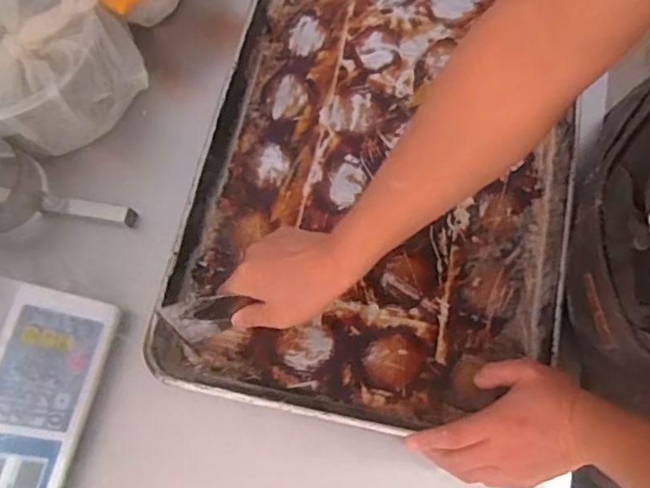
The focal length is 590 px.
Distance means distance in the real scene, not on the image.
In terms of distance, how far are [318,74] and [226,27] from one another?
0.678ft

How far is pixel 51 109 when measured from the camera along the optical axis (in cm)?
62.0

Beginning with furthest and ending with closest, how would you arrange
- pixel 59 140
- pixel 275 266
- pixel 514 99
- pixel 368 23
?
pixel 368 23, pixel 59 140, pixel 275 266, pixel 514 99

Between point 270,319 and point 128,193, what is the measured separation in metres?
0.26

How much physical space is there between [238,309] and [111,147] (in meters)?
0.28

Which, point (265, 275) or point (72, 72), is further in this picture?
point (72, 72)

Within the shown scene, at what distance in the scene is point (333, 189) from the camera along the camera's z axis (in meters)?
0.69

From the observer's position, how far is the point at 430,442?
21.79 inches

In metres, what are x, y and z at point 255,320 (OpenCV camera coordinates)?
(-0.066, 0.074, 0.590)

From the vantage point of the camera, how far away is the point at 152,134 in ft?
2.45

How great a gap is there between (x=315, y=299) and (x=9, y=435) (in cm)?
30.8

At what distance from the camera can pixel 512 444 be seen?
53.4 cm

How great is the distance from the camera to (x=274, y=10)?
75.1 centimetres

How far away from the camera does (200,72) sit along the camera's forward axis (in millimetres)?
820

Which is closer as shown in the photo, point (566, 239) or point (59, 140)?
point (566, 239)

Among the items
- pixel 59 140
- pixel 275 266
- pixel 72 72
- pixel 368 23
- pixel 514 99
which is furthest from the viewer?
pixel 368 23

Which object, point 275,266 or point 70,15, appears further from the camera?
point 70,15

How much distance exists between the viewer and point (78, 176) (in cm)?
69.5

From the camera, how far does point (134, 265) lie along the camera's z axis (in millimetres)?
685

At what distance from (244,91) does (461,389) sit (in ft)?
1.40

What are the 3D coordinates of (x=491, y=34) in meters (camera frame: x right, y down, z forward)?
(0.114, -0.142, 0.387)

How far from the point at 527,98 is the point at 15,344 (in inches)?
19.96

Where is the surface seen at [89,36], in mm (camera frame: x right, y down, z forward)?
(-244, -217, 620)
